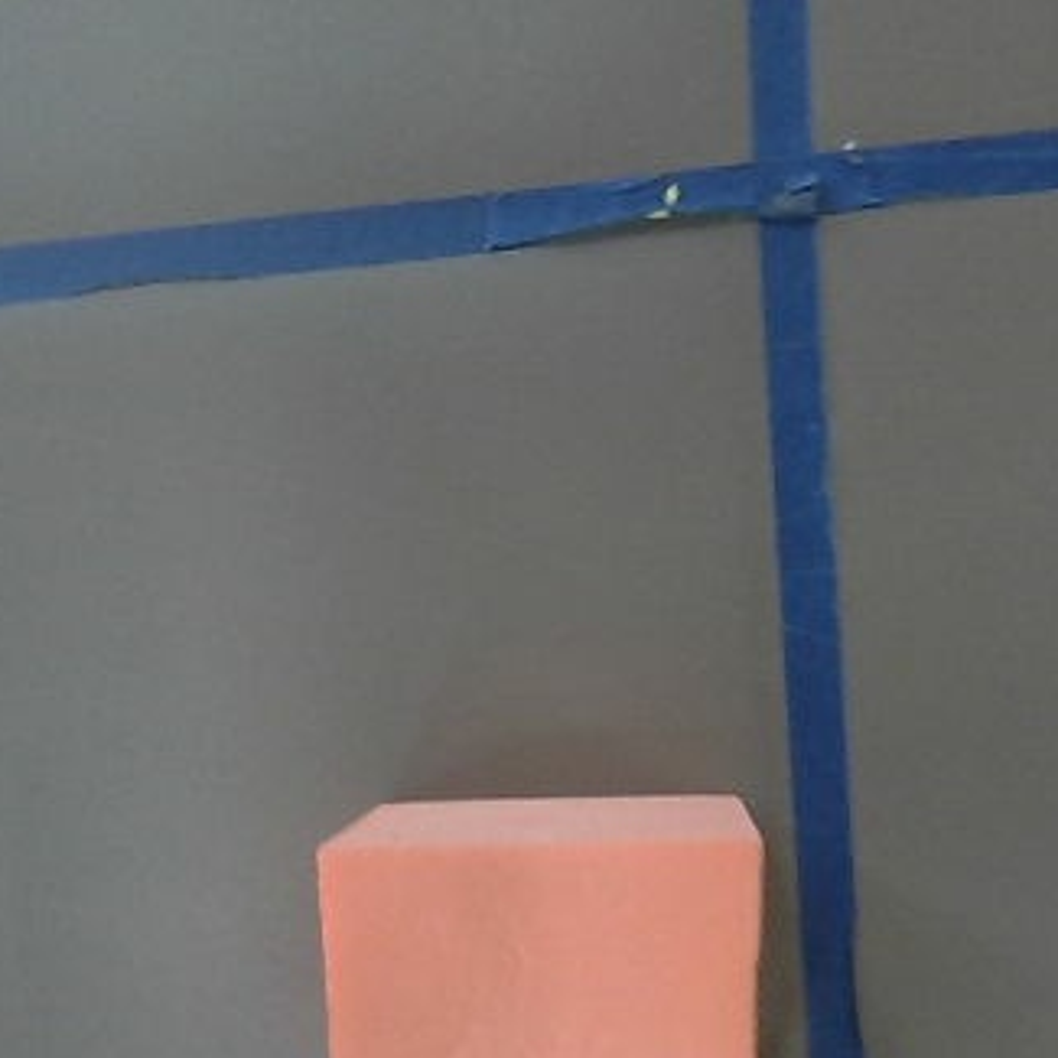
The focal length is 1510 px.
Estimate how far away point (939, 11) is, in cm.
24.9
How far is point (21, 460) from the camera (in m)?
0.263
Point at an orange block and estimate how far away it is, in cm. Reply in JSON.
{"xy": [538, 961], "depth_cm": 20.5}
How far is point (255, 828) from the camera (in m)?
0.267
